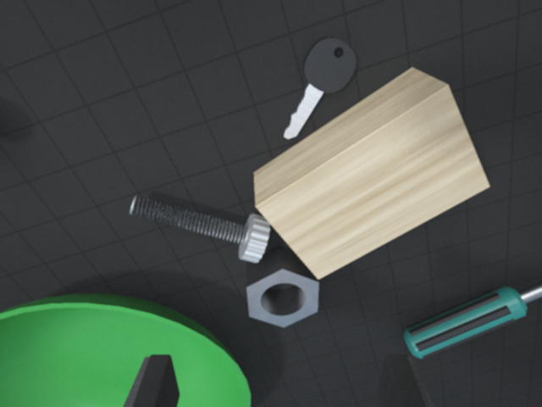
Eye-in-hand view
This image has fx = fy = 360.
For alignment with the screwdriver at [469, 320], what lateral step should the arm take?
119 millimeters right
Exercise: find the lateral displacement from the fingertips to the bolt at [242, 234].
17 millimeters left
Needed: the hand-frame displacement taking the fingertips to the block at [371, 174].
38 millimeters right, 38 millimeters up, 63 millimeters forward
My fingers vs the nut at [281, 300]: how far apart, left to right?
3 millimeters right
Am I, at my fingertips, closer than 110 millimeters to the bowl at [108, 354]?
no
